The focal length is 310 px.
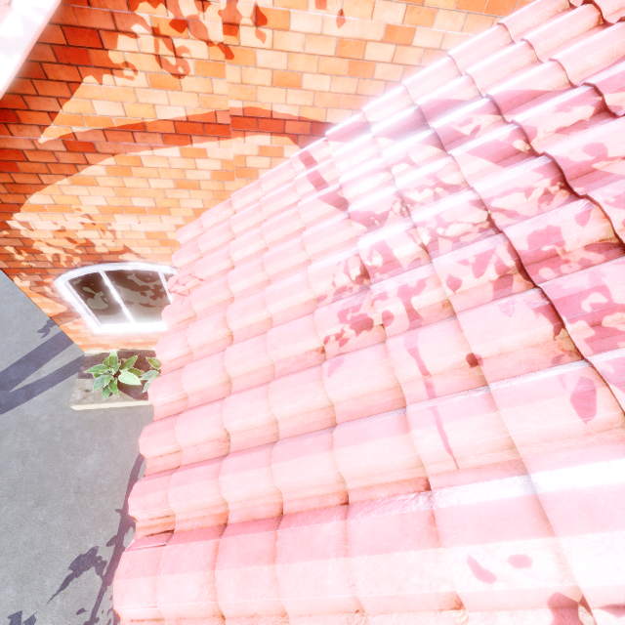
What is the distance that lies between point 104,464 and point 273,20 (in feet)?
20.5

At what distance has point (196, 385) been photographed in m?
2.35

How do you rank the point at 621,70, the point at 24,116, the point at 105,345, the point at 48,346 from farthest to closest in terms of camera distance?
the point at 48,346
the point at 105,345
the point at 24,116
the point at 621,70

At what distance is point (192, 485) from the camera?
1923mm

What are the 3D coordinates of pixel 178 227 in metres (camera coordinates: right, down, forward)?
(-1.61, -1.03, 3.76)

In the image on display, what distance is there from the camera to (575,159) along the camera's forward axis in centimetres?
162

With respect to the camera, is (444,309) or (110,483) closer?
(444,309)

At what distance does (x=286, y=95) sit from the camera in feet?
9.02

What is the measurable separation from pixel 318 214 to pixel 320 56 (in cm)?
129

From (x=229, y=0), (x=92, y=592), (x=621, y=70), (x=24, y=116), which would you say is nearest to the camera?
(x=621, y=70)

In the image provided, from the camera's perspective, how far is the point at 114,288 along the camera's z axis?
179 inches

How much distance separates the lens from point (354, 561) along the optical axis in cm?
132

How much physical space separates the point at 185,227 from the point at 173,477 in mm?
2635

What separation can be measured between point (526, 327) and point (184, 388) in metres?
2.24

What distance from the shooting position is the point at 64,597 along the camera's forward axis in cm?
419

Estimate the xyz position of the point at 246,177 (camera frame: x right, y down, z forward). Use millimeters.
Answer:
(-704, -1445, 3338)

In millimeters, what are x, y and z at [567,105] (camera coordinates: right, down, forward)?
(1461, -1182, 1788)

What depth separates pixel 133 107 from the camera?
106 inches

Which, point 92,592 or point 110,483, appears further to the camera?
point 110,483

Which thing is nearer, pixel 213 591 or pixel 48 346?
pixel 213 591

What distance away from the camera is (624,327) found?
1282 millimetres

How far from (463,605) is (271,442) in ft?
3.67

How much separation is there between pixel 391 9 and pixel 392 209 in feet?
5.22
